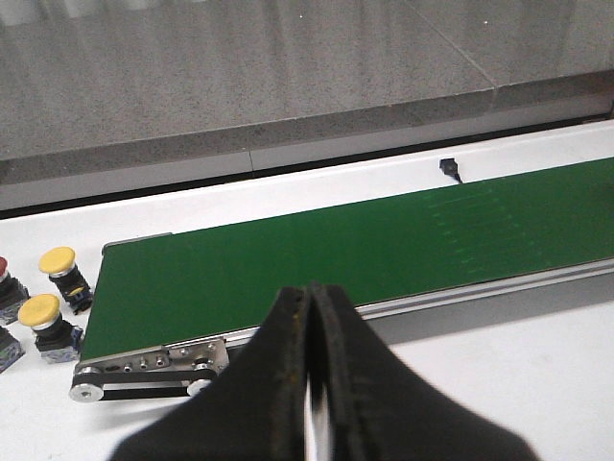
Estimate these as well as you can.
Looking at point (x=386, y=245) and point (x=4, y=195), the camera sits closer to point (x=386, y=245).
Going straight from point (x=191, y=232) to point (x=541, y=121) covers 22.7 inches.
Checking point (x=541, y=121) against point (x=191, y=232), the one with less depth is point (x=191, y=232).
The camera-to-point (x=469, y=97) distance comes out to 27.0 inches.
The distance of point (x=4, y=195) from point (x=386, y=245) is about 21.9 inches.
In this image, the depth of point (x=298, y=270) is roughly 19.0 inches.
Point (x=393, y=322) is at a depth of 19.9 inches.
